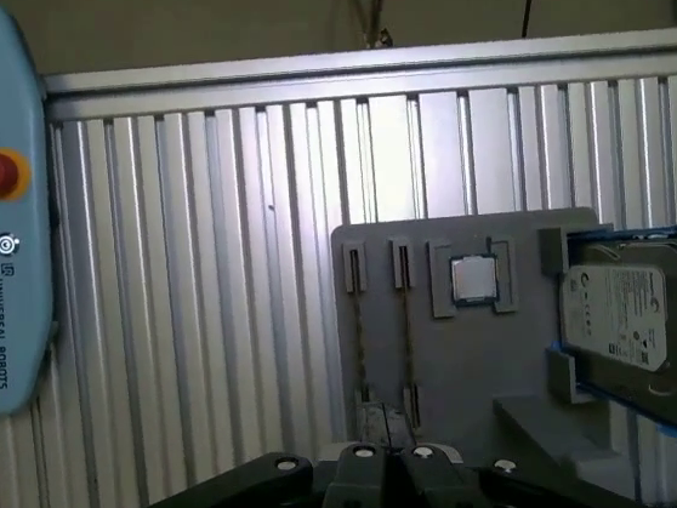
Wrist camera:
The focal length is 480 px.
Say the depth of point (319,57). About 37.4 cm
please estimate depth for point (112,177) About 38.1 cm
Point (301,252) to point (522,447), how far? About 23.2 cm
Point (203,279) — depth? About 37.7 cm
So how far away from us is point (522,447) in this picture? About 36.7 cm
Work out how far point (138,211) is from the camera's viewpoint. About 37.8 cm
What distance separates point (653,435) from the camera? About 37.3 cm
